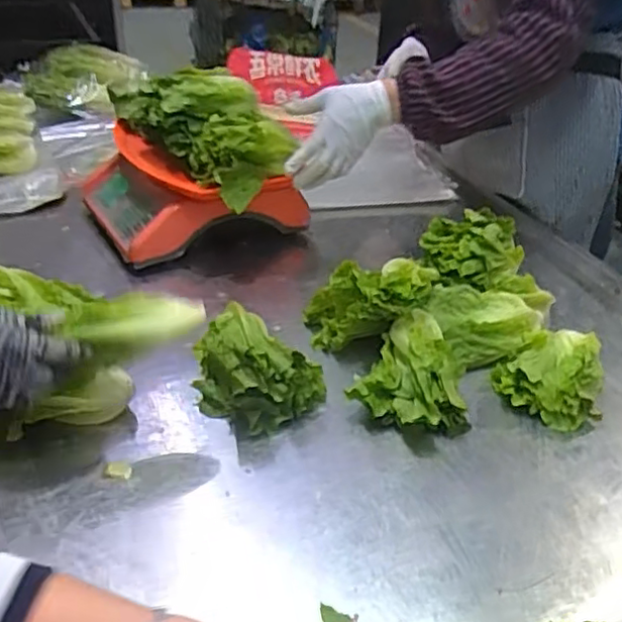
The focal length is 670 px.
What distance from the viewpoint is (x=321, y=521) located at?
0.645 m

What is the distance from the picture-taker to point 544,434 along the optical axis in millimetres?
770

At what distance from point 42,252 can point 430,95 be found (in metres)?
0.613

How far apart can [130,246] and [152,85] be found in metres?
0.228

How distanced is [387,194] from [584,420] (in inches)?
27.47

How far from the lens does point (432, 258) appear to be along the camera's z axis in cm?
94.8

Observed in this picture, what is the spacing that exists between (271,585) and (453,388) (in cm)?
30.9

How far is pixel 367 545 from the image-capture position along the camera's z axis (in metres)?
0.624

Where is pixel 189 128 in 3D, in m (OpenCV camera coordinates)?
(-0.171, -0.258, 1.009)

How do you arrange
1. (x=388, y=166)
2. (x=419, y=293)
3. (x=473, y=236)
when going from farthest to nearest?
(x=388, y=166) > (x=473, y=236) > (x=419, y=293)

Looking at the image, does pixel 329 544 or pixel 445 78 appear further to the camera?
pixel 445 78

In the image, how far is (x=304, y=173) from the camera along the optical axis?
0.982m

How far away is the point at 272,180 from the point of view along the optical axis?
1001 millimetres

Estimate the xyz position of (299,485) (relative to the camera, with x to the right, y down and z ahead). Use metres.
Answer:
(-0.011, 0.180, 0.677)

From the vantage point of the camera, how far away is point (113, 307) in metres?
0.688

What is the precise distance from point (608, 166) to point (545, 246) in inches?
6.82

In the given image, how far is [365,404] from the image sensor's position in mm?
757

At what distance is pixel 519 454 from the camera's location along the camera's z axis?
2.429 feet

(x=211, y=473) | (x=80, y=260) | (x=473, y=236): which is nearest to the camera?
(x=211, y=473)

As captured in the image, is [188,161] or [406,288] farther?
[188,161]

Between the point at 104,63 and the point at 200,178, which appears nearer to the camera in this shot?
the point at 200,178

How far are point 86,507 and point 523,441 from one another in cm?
48.1

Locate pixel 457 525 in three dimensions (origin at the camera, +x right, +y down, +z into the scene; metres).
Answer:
(0.148, 0.216, 0.646)
